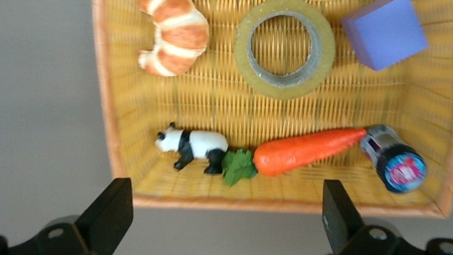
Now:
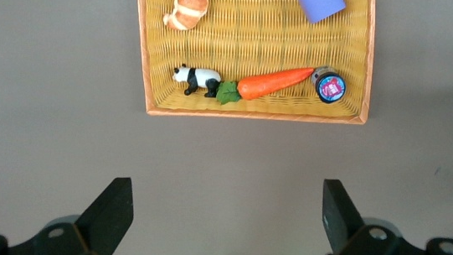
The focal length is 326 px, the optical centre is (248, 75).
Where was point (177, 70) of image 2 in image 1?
[162, 136]
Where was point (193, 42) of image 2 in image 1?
[186, 91]
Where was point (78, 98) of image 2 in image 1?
[15, 170]
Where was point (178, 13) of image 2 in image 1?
[162, 52]
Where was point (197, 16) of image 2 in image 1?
[191, 57]
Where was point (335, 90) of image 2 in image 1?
[410, 175]
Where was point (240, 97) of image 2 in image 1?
[257, 172]
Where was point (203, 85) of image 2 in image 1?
[201, 156]
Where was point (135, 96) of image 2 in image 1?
[100, 167]
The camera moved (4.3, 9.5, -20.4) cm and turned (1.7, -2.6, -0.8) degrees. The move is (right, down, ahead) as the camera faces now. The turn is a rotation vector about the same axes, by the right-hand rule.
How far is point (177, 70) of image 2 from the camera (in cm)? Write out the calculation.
Same point in image 1: (162, 136)
Lens distortion: small
Corrected for the turn = (162, 136) rotated by (-1.7, 2.6, 0.8) degrees = (176, 144)
Disparity in y = 144 - 70 = 74 px
Pixels from centre = 144 - 75 = 69 px
Depth = (focal length * move down - pixels from centre * move ahead) / disparity = (326 * 9.5 - 69 * (-20.4)) / 74 = (3097 - (-1407.6)) / 74 = 4504.6 / 74 = 60.9 cm
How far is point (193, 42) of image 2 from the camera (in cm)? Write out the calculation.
Same point in image 1: (186, 91)
Lens distortion: small
Corrected for the turn = (186, 91) rotated by (-1.7, 2.6, 0.8) degrees = (201, 100)
Disparity in y = 100 - 42 = 58 px
Pixels from centre = 100 - 75 = 25 px
Depth = (focal length * move down - pixels from centre * move ahead) / disparity = (326 * 9.5 - 25 * (-20.4)) / 58 = (3097 - (-510)) / 58 = 3607 / 58 = 62.2 cm
